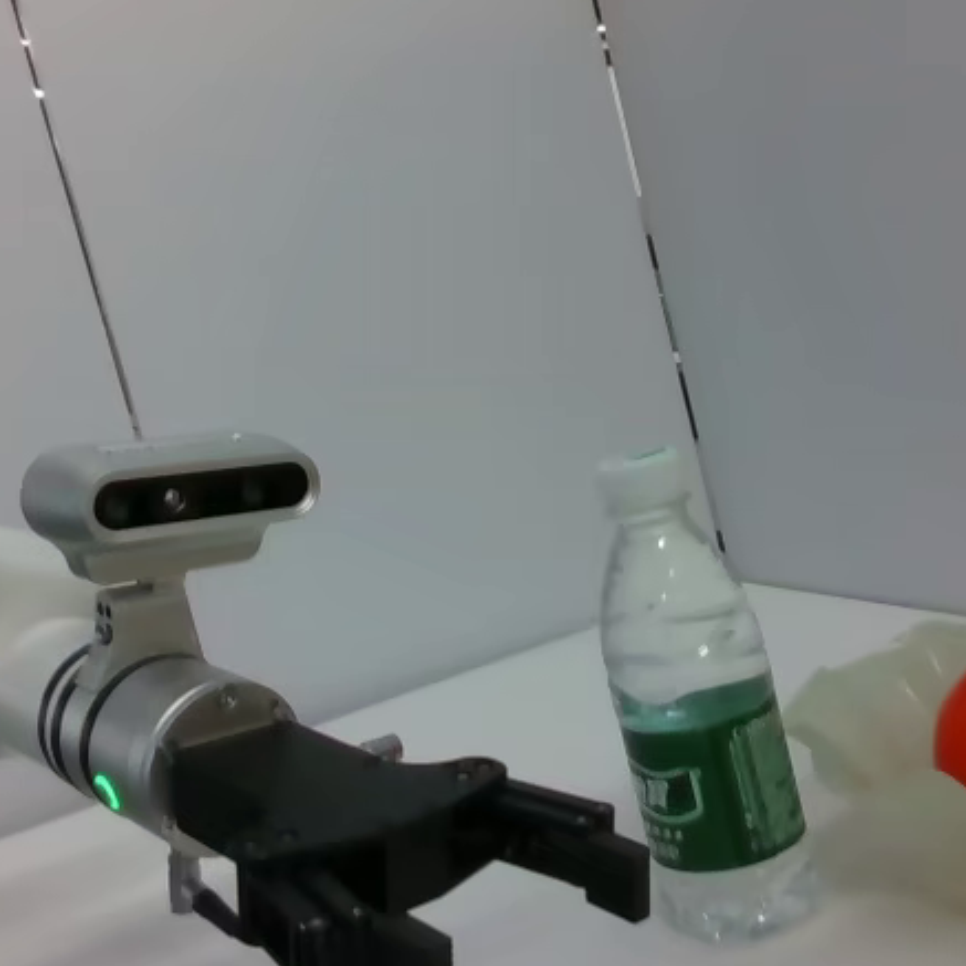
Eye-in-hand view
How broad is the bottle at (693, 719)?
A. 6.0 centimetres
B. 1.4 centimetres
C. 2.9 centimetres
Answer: A.
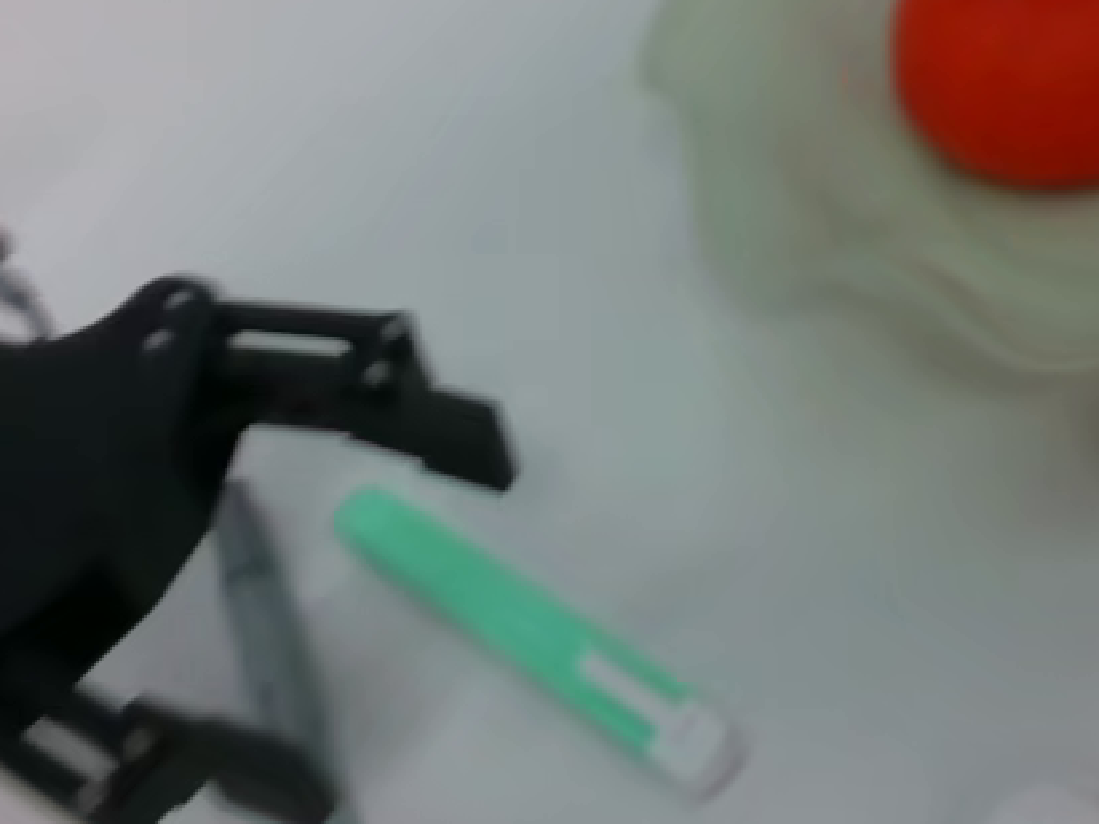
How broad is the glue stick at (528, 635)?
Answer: 1.7 centimetres
